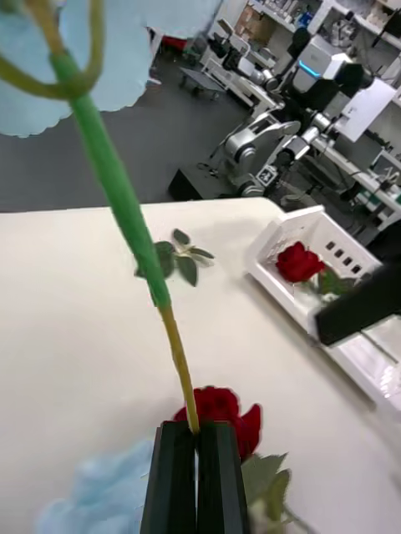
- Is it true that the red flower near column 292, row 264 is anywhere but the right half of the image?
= no
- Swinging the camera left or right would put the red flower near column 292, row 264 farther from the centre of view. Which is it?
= left
